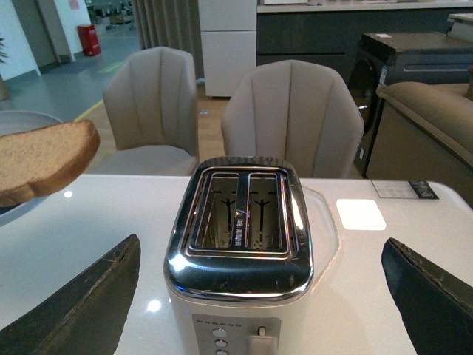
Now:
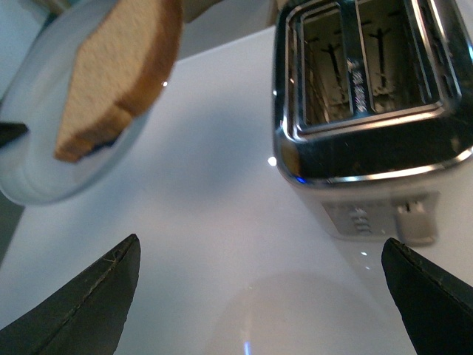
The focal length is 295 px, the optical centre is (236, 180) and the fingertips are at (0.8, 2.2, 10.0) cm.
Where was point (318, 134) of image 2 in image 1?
[203, 254]
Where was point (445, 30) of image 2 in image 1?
[296, 210]
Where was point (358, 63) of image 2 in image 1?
[242, 213]
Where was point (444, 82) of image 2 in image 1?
[291, 240]
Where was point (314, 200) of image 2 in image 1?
[186, 310]
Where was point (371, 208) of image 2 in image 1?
[231, 328]
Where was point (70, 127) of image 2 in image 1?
out of view
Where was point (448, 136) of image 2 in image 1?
[288, 275]
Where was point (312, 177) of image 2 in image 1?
[191, 287]
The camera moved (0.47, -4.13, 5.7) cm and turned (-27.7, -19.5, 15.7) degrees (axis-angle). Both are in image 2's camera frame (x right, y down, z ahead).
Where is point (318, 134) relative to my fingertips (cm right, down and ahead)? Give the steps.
In image 1: (203, 254)
Lens distortion: small
Without the rotation = (203, 254) rotated by (27.7, 19.5, -15.7) degrees = (307, 101)
Parallax in y = 101 − 134 = -33 px
Pixels from centre = 101 − 180 = -79 px
Depth = (focal length × move down − pixels from centre × move ahead) / parallax = (295 × (-4.13) − (-79) × 5.7) / (-33) = (-1218.35 − (-450.3)) / (-33) = -768.05 / (-33) = 23.3 cm
Right of the camera = (x − centre x) × depth / focal length = (318 − 236) × 23.3 / 295 = 6.5 cm
Down from the camera = (y − centre y) × depth / focal length = (134 − 180) × 23.3 / 295 = -3.6 cm
From the fingertips = (right, down, depth) − fingertips = (6.5, -3.6, 23.3) − (0.8, 2.2, 10.0) = (5.7, -5.8, 13.3) cm
Would the fingertips close on that exact spot? no
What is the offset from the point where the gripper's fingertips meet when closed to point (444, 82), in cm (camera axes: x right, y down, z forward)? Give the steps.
In image 1: (291, 240)
Lens distortion: small, but there's too little parallax to triangulate reliably
Depth ≈ 20.9 cm
Right of the camera ≈ 14.9 cm
Down from the camera ≈ -7.1 cm
From the fingertips = (right, down, depth) − fingertips = (14.9, -7.1, 20.9) − (0.8, 2.2, 10.0) = (14.1, -9.3, 10.9) cm
Would the fingertips close on that exact spot? no
